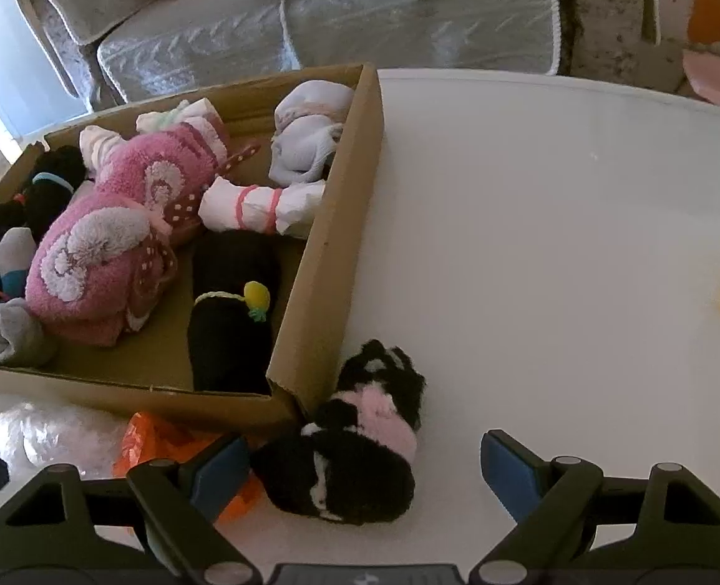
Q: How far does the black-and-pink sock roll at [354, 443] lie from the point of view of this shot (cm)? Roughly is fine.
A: Approximately 13cm.
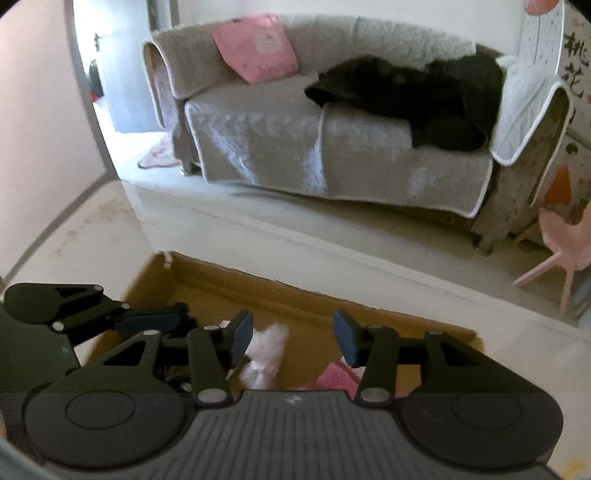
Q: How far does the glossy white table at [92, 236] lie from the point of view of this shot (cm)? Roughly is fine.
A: Approximately 35cm.
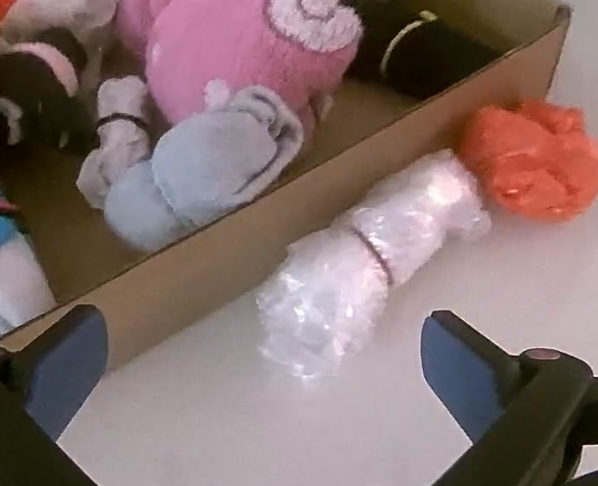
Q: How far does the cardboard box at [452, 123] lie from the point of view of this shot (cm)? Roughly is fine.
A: Approximately 23cm.
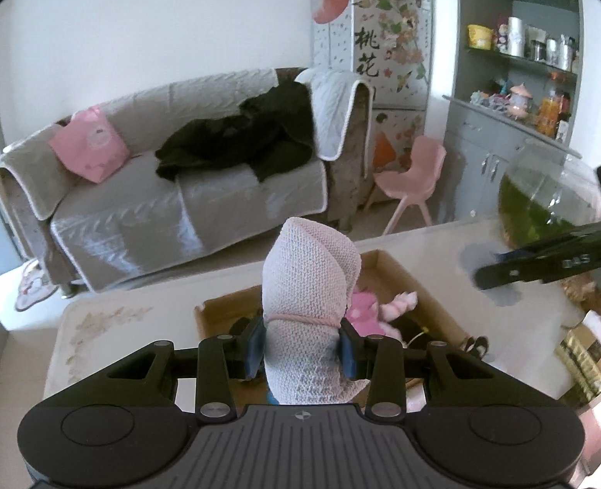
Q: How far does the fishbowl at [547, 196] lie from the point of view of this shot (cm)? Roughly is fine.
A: Approximately 44cm.
